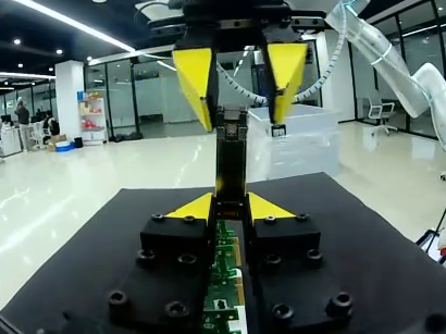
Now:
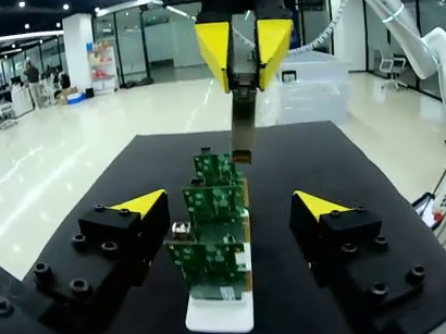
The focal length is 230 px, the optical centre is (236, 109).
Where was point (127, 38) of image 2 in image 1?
[118, 91]
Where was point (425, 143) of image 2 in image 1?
[420, 183]
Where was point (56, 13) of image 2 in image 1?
[49, 56]
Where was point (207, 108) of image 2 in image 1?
[196, 164]
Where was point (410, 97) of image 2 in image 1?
[401, 140]
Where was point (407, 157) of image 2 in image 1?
[403, 199]
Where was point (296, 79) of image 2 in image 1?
[285, 134]
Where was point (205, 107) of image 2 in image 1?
[194, 163]
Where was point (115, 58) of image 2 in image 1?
[105, 109]
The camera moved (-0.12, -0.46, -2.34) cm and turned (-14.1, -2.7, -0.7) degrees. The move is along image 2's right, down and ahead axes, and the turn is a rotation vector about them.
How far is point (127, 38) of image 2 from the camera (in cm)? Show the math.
Same point in image 1: (118, 91)
Lens distortion: too large to triangulate
Depth by eye ≈ 543.0 cm
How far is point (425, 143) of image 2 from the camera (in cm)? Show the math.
Same point in image 1: (420, 183)
Lens distortion: too large to triangulate
Depth by eye ≈ 188.2 cm
